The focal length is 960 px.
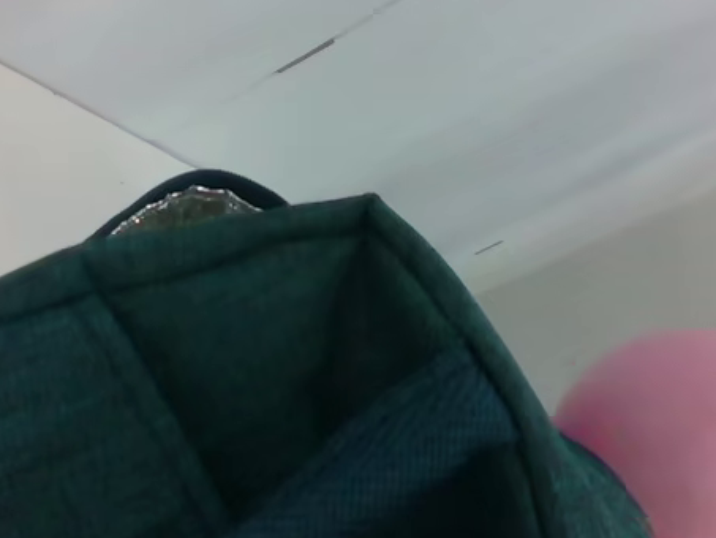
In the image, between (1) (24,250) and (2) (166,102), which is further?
(2) (166,102)

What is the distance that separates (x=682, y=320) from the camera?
152.7 centimetres

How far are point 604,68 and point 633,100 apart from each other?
0.13 metres

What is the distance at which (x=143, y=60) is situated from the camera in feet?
1.77

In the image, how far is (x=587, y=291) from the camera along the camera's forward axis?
1535 mm

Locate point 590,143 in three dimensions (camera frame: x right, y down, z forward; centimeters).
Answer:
(24.5, -13.3, 103.9)

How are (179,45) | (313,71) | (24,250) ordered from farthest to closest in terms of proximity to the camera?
(313,71), (179,45), (24,250)

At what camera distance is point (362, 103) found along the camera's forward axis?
712 mm

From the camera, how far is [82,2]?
1.543 ft

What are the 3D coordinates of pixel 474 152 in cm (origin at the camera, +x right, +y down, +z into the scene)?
(11.0, -11.0, 91.8)

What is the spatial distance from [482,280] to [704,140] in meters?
0.38

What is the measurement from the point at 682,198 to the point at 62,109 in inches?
46.13

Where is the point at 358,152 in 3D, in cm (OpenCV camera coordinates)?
(0.0, -9.6, 79.9)

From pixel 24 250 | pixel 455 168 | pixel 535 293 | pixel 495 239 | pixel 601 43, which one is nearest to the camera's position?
pixel 24 250

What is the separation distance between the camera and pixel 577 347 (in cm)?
153.5

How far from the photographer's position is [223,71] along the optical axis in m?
0.59

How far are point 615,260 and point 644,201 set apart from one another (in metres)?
0.15

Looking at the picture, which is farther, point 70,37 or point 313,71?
point 313,71

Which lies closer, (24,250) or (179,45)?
(24,250)

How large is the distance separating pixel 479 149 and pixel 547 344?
69.3 cm

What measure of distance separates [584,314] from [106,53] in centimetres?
114.4

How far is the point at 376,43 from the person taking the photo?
635mm

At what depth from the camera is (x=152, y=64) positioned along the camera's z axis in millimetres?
546
